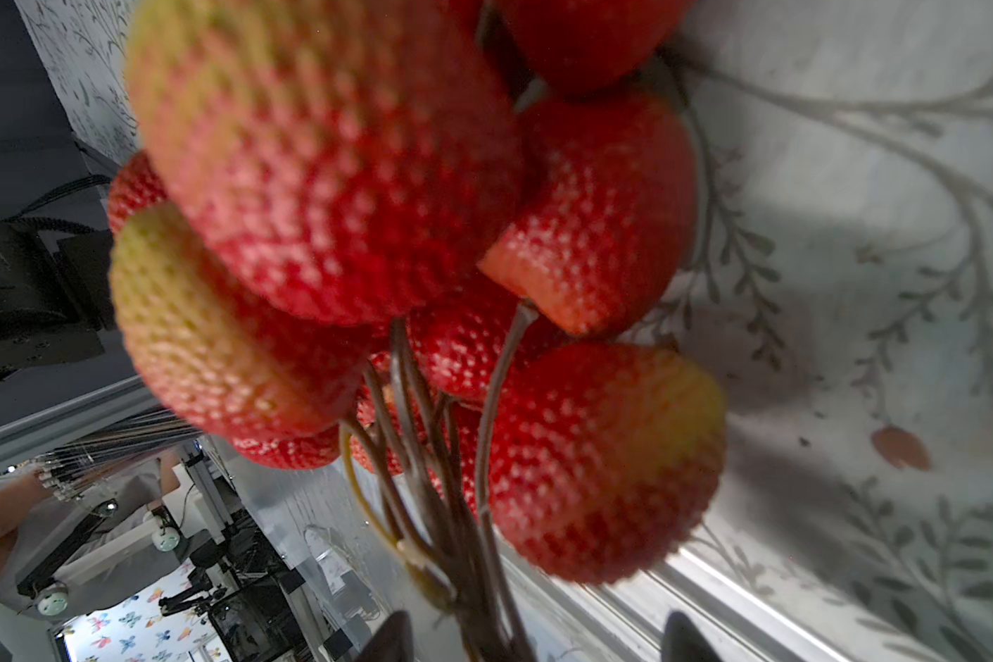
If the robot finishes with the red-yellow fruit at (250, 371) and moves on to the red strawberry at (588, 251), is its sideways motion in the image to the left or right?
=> right
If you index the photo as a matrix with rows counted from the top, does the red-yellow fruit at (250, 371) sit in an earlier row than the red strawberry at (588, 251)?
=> no
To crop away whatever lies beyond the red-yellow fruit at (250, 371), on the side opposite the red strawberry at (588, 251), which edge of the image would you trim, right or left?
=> left
